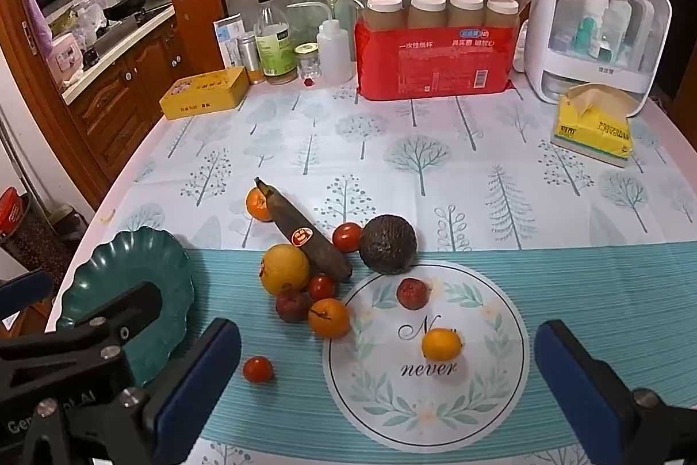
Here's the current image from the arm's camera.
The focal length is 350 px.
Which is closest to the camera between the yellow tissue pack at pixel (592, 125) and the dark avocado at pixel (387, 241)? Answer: the dark avocado
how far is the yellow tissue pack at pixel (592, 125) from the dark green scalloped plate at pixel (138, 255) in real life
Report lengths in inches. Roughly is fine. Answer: 27 in
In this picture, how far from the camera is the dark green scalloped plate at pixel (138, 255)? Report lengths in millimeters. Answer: 388 mm
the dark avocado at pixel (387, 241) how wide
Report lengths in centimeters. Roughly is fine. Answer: 6 cm
